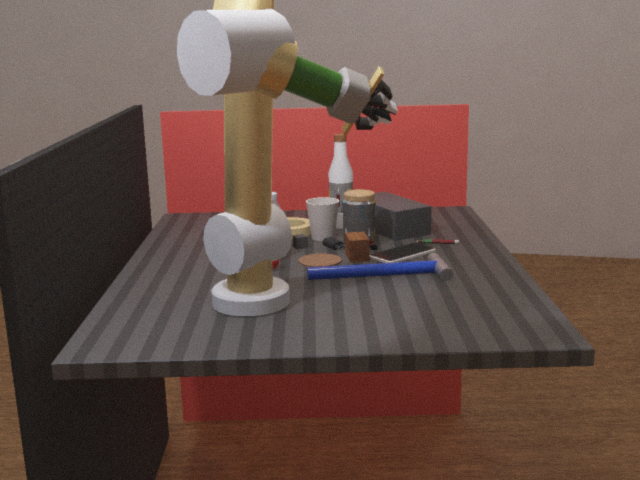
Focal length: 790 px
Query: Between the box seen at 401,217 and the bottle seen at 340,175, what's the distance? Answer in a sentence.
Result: distance from the box seen at 401,217 to the bottle seen at 340,175 is roughly 0.20 m
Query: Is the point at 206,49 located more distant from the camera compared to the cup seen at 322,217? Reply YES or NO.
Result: NO
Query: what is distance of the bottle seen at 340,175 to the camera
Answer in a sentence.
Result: The depth at the bottle seen at 340,175 is 1.94 m.
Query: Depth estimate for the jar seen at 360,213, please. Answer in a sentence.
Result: The distance from the camera to the jar seen at 360,213 is 1.77 m.
